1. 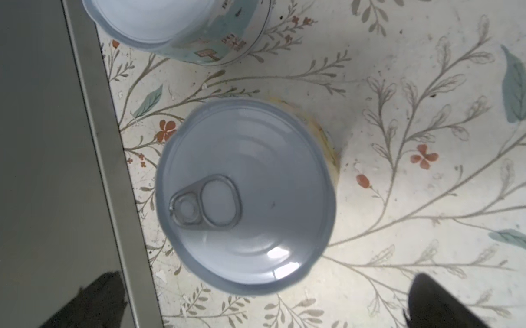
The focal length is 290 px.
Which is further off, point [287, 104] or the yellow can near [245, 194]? point [287, 104]
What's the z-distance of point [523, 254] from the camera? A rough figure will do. 15 centimetres
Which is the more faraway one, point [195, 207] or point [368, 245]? point [368, 245]
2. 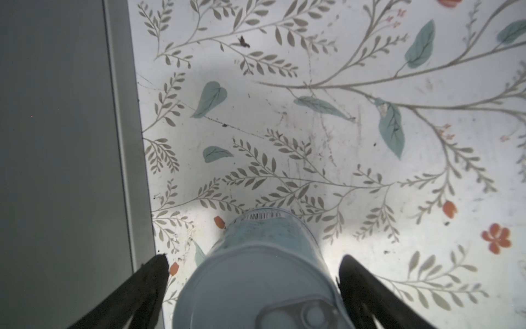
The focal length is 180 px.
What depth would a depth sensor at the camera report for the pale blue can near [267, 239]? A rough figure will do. 8 centimetres
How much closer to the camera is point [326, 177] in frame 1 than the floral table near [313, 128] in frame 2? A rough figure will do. 2 centimetres
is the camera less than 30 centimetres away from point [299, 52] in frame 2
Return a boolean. true
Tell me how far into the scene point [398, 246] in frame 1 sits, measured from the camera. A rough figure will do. 17 centimetres
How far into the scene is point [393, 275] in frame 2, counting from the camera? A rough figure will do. 12 centimetres
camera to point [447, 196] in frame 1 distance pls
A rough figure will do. 15 centimetres
